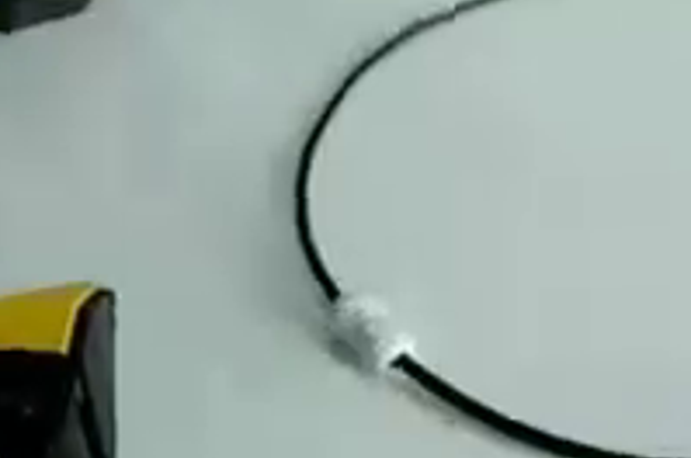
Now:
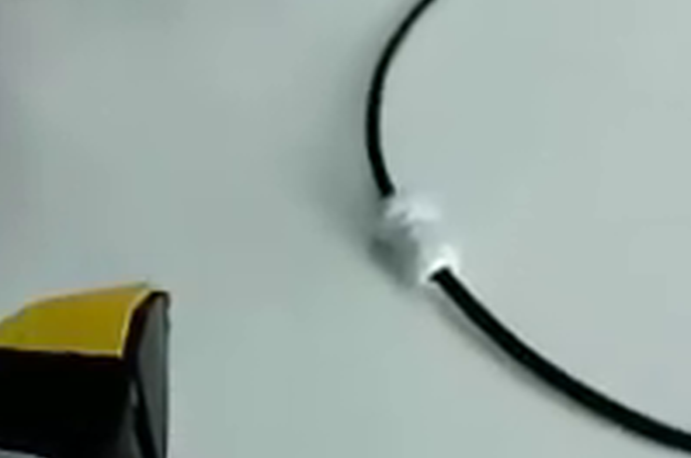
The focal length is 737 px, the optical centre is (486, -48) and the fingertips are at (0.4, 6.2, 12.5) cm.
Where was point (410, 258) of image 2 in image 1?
[368, 349]
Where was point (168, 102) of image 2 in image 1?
[105, 224]
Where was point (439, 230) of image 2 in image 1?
[392, 323]
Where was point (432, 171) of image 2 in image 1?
[372, 266]
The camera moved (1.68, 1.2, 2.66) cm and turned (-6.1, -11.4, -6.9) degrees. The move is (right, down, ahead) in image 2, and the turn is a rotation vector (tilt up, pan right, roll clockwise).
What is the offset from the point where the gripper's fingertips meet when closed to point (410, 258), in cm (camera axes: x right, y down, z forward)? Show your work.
In image 1: (368, 349)
Lens distortion: too large to triangulate
Depth by eye ≈ 22.8 cm
Right of the camera ≈ -2.5 cm
Down from the camera ≈ 10.1 cm
From the fingertips = (right, down, depth) − fingertips = (-2.5, 10.1, 22.8) − (0.4, 6.2, 12.5) = (-2.9, 3.9, 10.3) cm
Between the fingers? no
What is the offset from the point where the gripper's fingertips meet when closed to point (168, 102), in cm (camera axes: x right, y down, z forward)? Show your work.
In image 1: (105, 224)
Lens distortion: too large to triangulate
Depth by eye ≈ 29.2 cm
Right of the camera ≈ -13.7 cm
Down from the camera ≈ 6.4 cm
From the fingertips = (right, down, depth) − fingertips = (-13.7, 6.4, 29.2) − (0.4, 6.2, 12.5) = (-14.1, 0.2, 16.7) cm
Between the fingers? no
